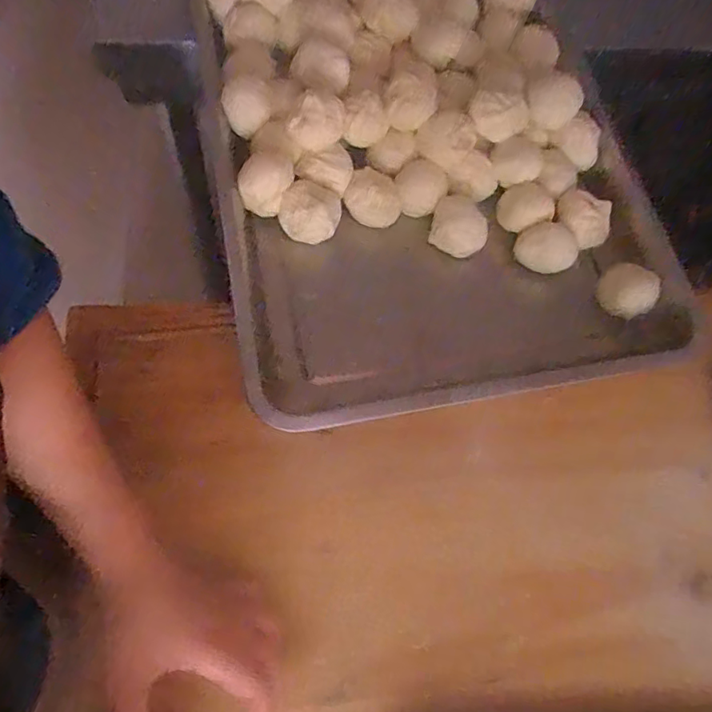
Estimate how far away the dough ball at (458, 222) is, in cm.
54.6
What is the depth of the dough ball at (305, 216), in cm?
52.6
